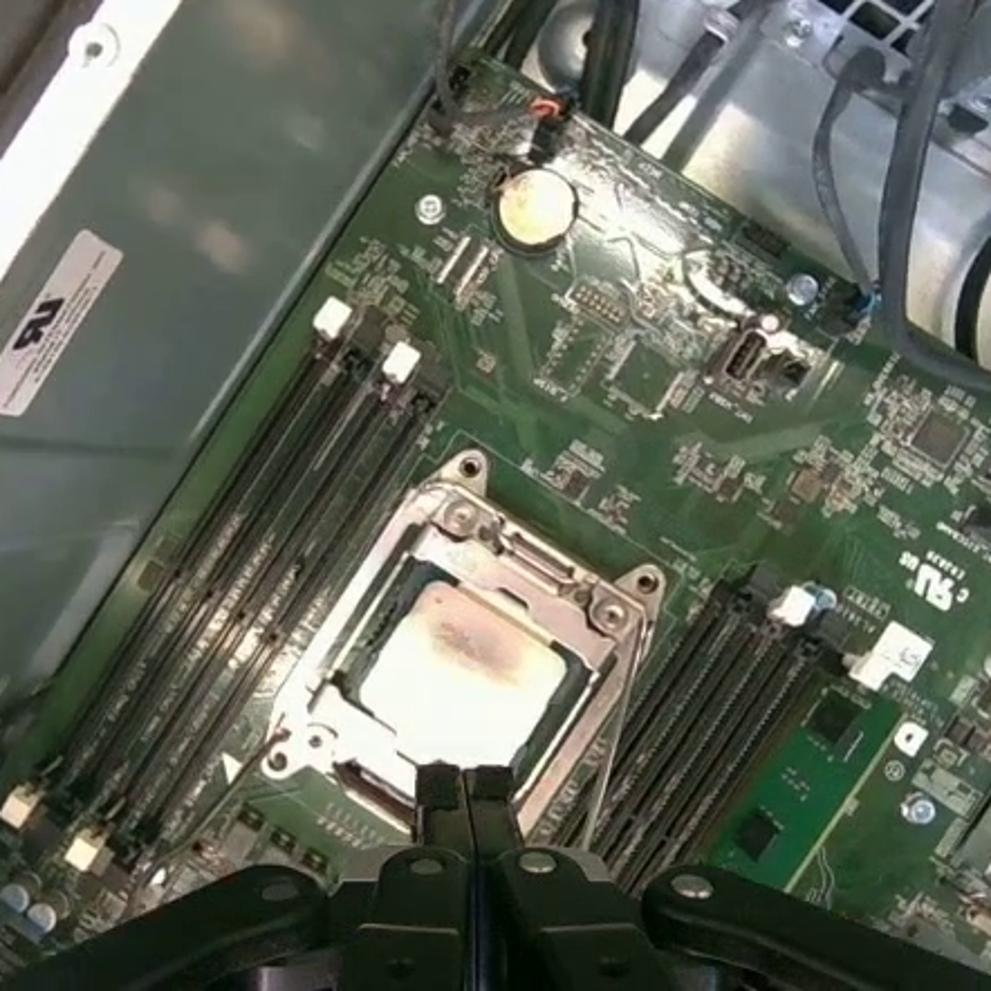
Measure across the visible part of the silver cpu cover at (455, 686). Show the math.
Actual size ≈ 8.2 cm
Edges: (376, 808), (548, 543)
Apparent size = sqrt((548 - 376)^2 + (808 - 543)^2) = 316 px
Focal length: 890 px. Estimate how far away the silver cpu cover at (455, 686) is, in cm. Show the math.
Depth = focal length * actual size / apparent size = 890 * 8.2 / 316 = 23.1 cm
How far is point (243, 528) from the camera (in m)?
0.235
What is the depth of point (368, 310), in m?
0.238
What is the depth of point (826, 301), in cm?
23.4
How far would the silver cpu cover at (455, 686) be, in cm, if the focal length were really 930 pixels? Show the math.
Depth = focal length * actual size / apparent size = 930 * 8.2 / 316 = 24.1 cm
